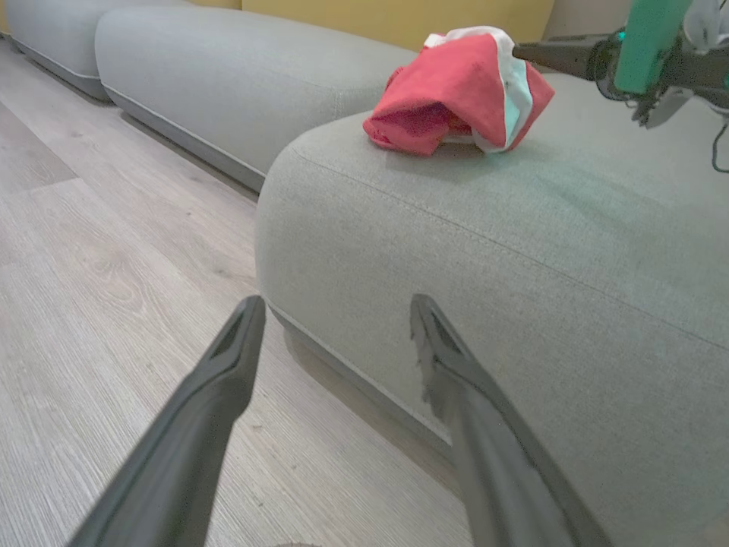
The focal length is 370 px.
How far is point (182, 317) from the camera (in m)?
0.651
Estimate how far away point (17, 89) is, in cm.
152.8
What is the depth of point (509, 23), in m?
0.983
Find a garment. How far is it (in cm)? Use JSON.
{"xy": [469, 96], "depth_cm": 34.6}
